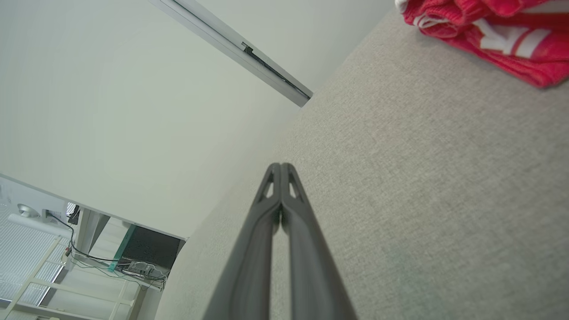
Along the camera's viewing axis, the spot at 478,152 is 134 millimetres out.
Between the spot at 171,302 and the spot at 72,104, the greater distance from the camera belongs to the spot at 72,104.
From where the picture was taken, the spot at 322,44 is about 610 millimetres away.
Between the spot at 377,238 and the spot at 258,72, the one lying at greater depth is the spot at 258,72.
